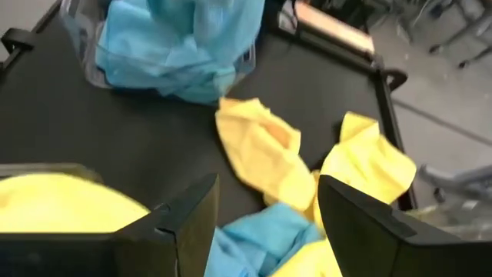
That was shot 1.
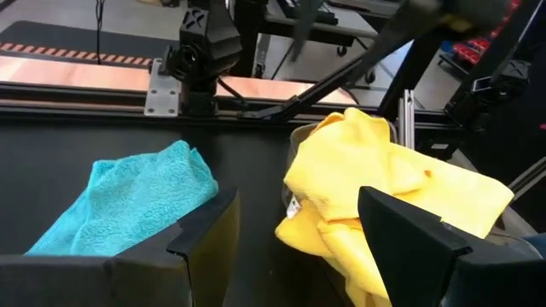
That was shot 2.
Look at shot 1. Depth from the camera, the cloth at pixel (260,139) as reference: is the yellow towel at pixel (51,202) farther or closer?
closer
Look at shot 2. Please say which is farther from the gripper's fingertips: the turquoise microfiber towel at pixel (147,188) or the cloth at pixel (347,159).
the turquoise microfiber towel
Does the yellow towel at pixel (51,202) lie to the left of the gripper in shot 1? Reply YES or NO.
YES
